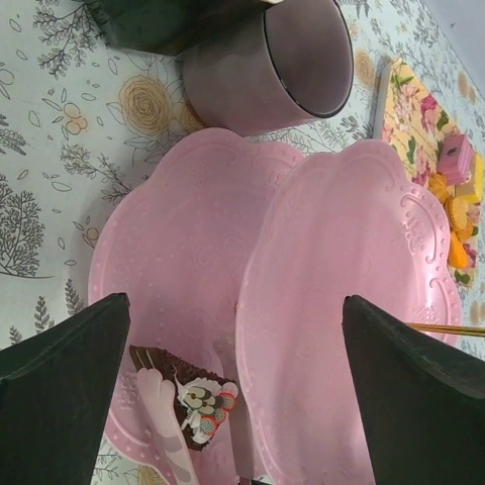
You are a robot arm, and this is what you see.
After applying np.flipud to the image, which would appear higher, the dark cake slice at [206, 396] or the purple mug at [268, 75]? the dark cake slice
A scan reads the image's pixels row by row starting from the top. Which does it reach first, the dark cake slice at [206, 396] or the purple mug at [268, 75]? the purple mug
